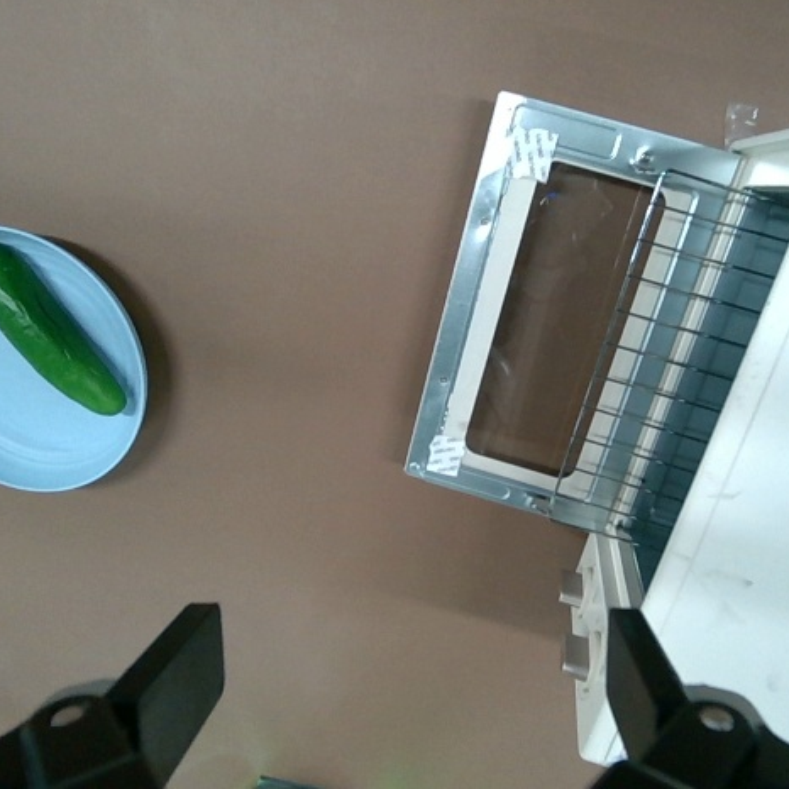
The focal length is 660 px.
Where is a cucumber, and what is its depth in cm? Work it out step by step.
Position in the image: (14, 297)
Edges: (19, 351), (66, 312)
Span in the image = sqrt((66 - 19)**2 + (351 - 312)**2) = 61 px
Actual span ~ 4.5 cm
Depth = focal length * actual span / span in the image = 660 * 4.5 / 61 = 48.7 cm
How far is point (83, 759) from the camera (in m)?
0.081
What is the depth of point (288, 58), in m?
0.464
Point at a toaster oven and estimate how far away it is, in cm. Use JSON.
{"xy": [715, 358], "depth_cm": 44.5}
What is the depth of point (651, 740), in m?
0.101
